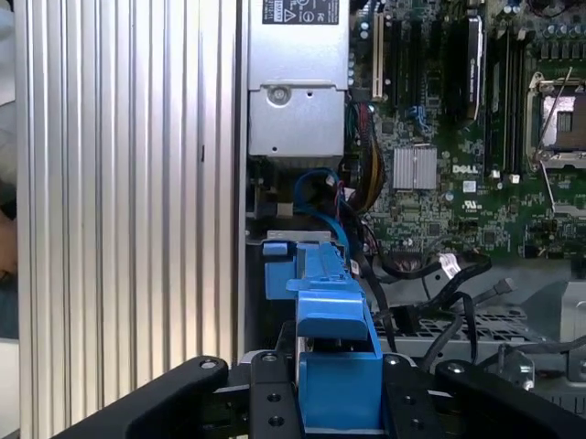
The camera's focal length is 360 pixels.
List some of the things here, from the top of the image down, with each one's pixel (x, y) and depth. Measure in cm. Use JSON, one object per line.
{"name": "blue cable", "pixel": [418, 113], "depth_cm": 36.2}
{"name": "black cable", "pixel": [381, 176], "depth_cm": 30.6}
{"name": "green computer motherboard", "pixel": [491, 195], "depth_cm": 37.6}
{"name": "blue cable", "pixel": [300, 205], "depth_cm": 31.6}
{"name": "black cable", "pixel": [348, 212], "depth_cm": 30.8}
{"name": "black cable", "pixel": [426, 254], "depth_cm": 38.0}
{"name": "black cable", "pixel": [482, 263], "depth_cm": 24.5}
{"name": "black cable", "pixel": [431, 268], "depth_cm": 37.2}
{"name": "black cable", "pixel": [486, 295], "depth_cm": 37.6}
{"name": "black cable", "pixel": [469, 305], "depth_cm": 31.7}
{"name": "black cable", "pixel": [441, 340], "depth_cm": 20.5}
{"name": "black cable", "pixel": [552, 347], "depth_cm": 26.9}

